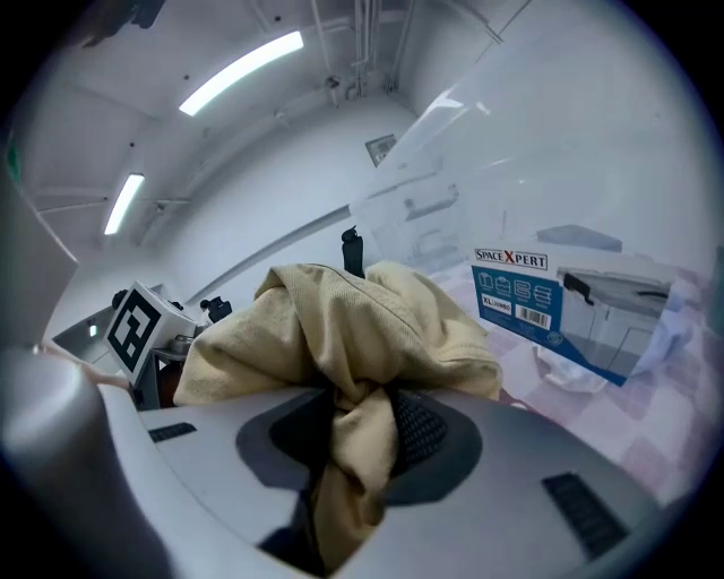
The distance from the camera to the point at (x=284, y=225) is 8 feet.
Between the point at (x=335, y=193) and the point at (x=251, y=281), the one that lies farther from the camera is the point at (x=251, y=281).
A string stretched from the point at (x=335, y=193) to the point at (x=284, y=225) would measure 3 feet.
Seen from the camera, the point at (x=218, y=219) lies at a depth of 7 feet.
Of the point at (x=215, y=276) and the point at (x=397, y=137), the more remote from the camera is the point at (x=215, y=276).
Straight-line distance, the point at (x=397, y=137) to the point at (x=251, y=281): 11 feet.
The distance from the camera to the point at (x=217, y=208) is 7 feet.
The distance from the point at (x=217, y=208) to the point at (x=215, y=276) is 4 feet.
